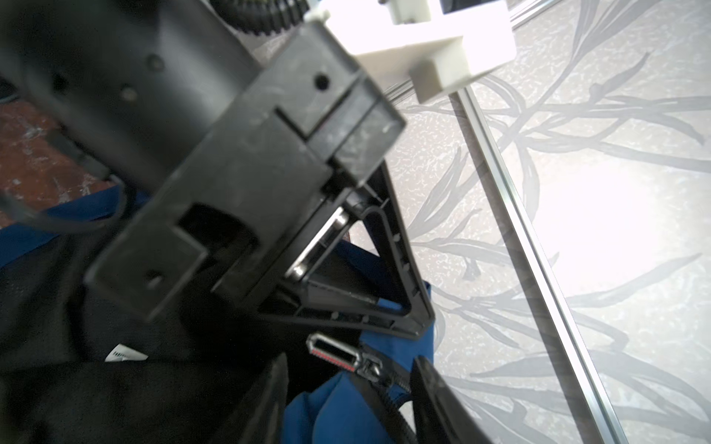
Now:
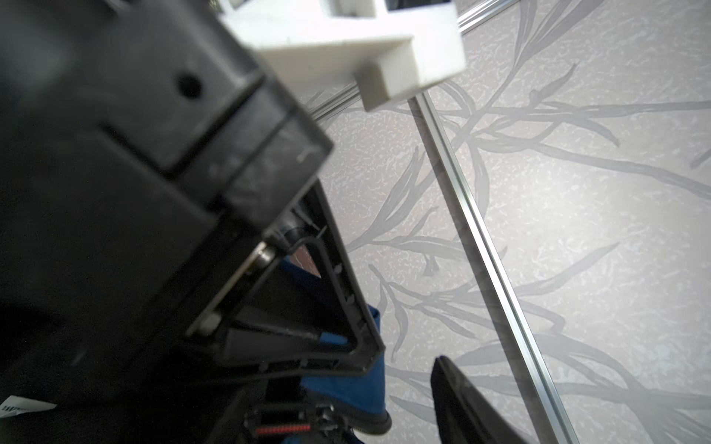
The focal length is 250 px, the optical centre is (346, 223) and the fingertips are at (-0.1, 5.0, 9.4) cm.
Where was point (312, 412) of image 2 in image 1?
[365, 362]
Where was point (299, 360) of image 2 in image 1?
[362, 316]
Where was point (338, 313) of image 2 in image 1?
[391, 283]
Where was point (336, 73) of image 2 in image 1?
[395, 71]
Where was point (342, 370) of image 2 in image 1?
[397, 332]
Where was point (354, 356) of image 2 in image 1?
[408, 319]
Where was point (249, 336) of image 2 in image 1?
[322, 292]
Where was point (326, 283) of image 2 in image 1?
[382, 253]
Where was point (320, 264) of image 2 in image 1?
[380, 233]
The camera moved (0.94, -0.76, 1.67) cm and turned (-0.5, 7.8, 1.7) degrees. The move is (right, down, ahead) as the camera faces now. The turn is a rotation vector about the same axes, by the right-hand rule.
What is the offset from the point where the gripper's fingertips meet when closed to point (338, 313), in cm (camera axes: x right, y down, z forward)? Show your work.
In image 1: (391, 283)
Lens distortion: small
Corrected for the turn = (391, 283) rotated by (0.5, -7.8, -1.7) degrees = (358, 279)
Disparity in y = 279 − 313 = -34 px
Pixels from centre = 279 − 223 = 56 px
Depth = (focal length × move down − pixels from centre × move ahead) ÷ disparity = (250 × (-0.76) − 56 × 1.67) ÷ (-34) = (-190 − 93.52) ÷ (-34) = -283.52 ÷ (-34) = 8.3 cm
Right of the camera ≈ -0.3 cm
Down from the camera ≈ 2.8 cm
Offset = (right, down, depth) − fingertips = (-0.3, 2.8, 8.3) − (-0.1, 5.0, 9.4) = (-0.2, -2.2, -1.1) cm
Between the fingers? no
